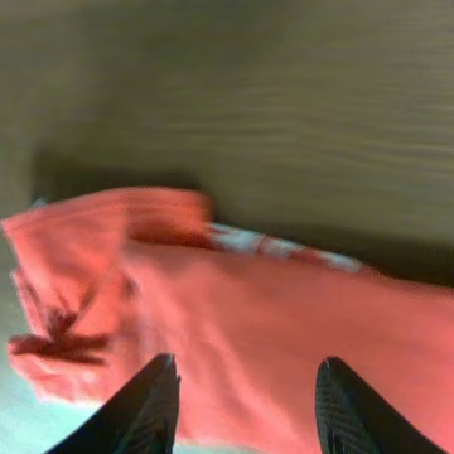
measured fingertip distance to the fabric @ (133,289) - 21.2cm
